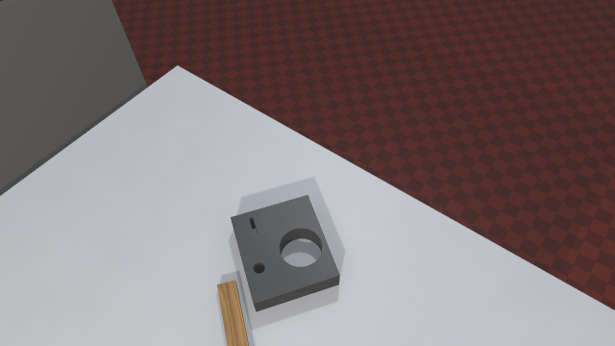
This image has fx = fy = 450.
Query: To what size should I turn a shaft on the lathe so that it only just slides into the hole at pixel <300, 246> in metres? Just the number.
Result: 0.049
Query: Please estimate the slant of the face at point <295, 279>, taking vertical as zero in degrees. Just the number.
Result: 90
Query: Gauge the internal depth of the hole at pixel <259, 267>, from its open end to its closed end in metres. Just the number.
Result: 0.022
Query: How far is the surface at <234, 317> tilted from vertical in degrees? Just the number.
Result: 90
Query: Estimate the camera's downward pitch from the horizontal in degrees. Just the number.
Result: 54
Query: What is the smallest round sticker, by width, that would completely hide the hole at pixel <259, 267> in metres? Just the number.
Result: 0.013
